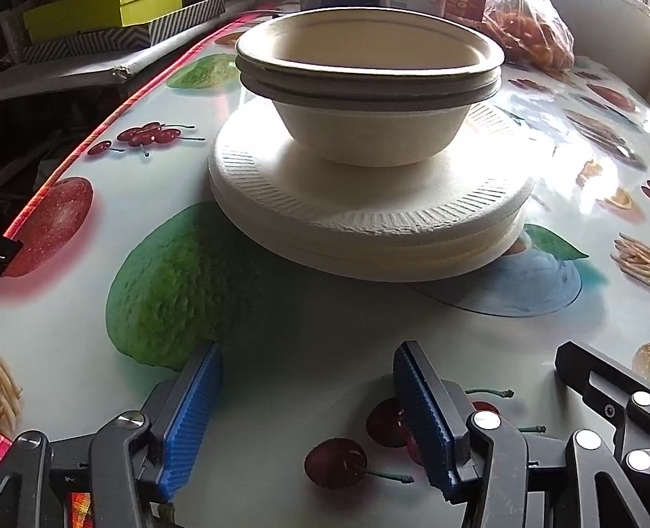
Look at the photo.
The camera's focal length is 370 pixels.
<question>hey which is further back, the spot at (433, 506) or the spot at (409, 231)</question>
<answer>The spot at (409, 231).</answer>
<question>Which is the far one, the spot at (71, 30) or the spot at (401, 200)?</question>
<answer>The spot at (71, 30).</answer>
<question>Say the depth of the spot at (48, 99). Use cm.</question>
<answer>61.2 cm.</answer>
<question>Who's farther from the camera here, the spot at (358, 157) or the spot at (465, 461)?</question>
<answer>The spot at (358, 157).</answer>
